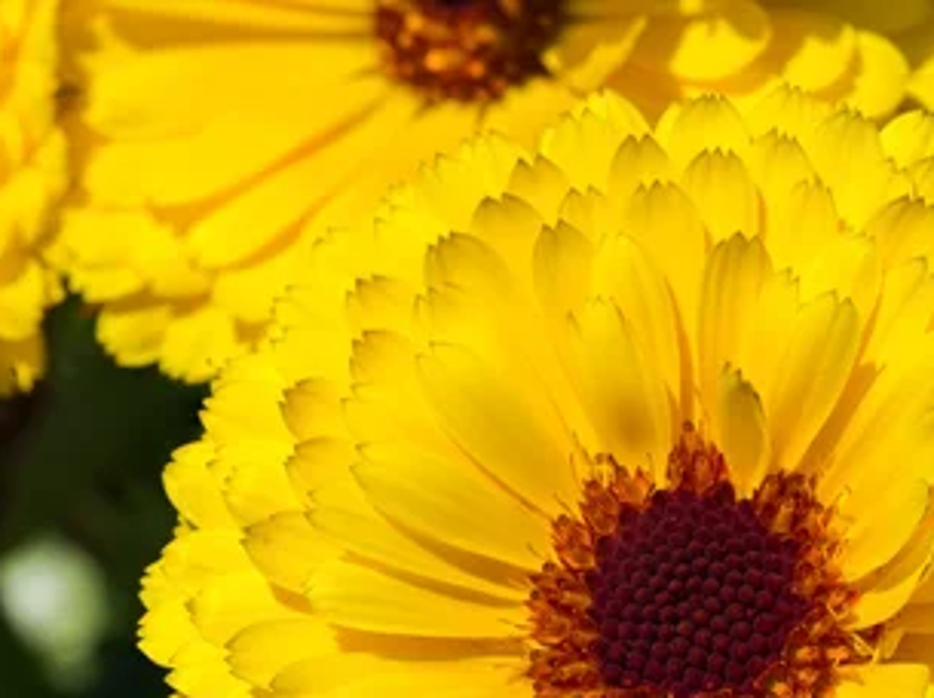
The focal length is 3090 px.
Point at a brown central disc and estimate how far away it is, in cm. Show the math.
Position in the image: (693, 613)
Edges: (528, 656), (840, 577)
Size in the image = √((840 - 528)² + (656 - 577)²) = 322 px
Actual size ≈ 1.9 cm
Depth = focal length · actual size / size in the image = 3090 · 1.9 / 322 = 18.2 cm
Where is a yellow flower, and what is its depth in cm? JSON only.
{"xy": [696, 626], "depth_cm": 18.4}
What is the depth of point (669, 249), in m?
0.174
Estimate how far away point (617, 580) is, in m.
0.184
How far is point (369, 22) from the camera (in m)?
0.210
